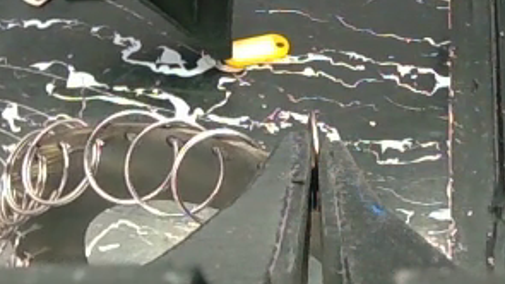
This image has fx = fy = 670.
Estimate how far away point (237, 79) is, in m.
0.466
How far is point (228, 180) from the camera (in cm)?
41.9
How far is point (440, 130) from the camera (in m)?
0.458
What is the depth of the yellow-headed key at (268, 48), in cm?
48.5
